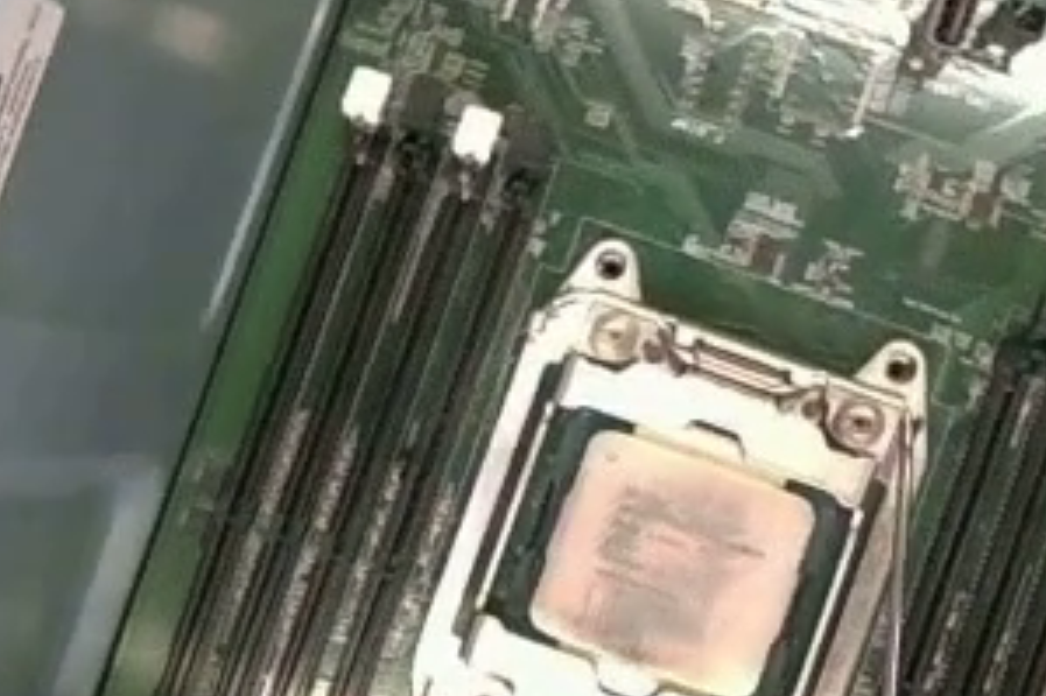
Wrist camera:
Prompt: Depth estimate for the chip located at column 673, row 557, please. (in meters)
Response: Maybe 0.244 m.

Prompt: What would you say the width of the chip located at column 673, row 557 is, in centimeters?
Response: About 4.3 cm across.

